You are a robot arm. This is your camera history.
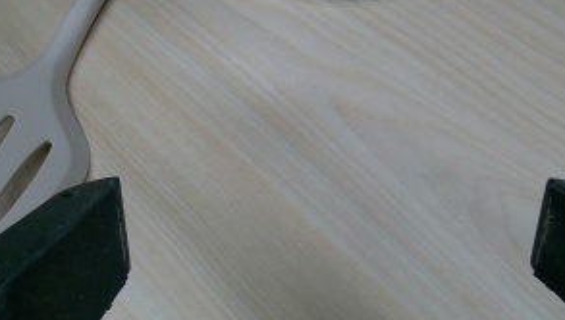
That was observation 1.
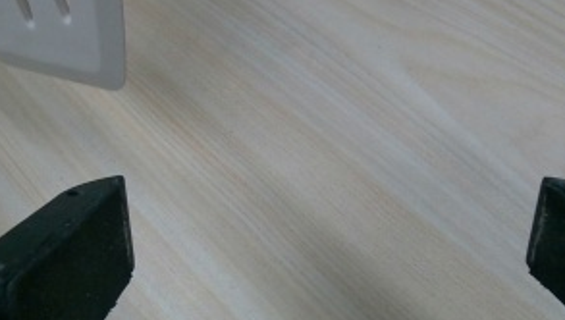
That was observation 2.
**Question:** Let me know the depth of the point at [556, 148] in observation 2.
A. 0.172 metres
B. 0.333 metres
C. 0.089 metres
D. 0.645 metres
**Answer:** A.

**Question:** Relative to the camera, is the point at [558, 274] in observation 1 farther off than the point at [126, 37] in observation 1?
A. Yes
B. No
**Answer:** B.

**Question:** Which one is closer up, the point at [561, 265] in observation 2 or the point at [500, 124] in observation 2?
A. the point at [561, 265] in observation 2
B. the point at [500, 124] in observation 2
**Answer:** A.

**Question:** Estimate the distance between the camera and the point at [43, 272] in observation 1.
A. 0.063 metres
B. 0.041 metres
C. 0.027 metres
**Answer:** A.

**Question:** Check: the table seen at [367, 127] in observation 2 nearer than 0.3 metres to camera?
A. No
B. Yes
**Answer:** B.

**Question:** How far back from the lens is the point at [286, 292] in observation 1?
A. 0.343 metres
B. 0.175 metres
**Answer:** B.

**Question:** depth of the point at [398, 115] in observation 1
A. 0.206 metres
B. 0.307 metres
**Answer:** A.

